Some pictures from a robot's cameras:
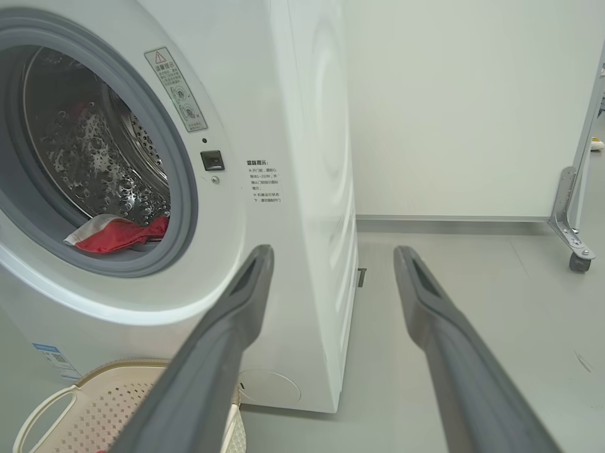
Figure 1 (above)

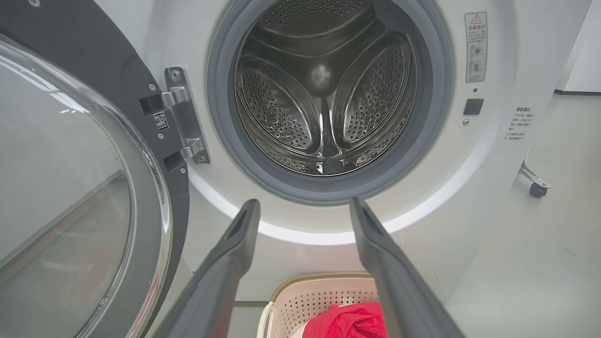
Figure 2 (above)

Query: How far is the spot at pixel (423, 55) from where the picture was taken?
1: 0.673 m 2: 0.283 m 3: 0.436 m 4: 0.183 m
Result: 2
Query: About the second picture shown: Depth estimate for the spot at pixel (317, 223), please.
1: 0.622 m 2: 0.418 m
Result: 2
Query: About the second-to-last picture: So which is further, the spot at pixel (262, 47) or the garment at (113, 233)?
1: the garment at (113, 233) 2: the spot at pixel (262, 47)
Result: 1
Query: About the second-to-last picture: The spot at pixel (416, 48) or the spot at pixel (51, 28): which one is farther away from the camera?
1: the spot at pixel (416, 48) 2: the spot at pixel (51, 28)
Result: 1
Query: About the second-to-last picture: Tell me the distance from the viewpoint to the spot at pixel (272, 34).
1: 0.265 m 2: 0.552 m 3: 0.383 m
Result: 1
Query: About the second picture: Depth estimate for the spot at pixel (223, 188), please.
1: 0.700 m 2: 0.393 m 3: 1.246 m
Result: 2
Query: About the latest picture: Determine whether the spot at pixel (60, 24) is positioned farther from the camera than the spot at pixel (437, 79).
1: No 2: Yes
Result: 1
